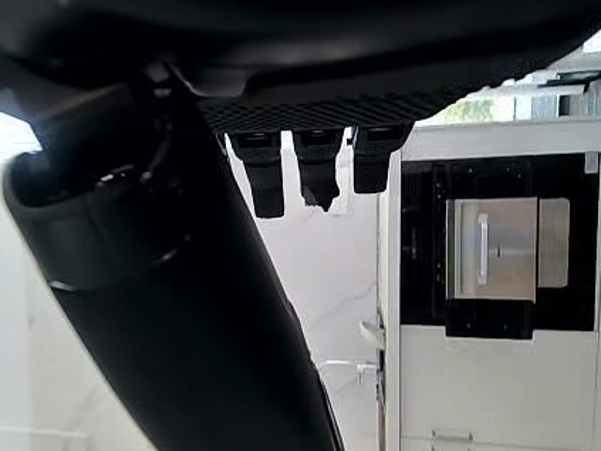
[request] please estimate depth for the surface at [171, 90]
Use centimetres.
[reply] Close to 6.0 cm.
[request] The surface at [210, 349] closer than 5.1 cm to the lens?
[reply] No
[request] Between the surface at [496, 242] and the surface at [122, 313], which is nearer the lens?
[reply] That's the surface at [122, 313].
